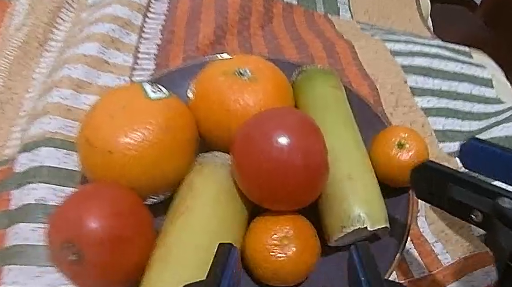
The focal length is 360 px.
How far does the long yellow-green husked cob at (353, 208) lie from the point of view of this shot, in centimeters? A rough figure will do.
16 centimeters
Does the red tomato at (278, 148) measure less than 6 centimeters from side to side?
Yes
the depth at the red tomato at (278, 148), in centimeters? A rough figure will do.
15 centimeters
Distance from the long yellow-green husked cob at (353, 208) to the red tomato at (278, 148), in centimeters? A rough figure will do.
5 centimeters
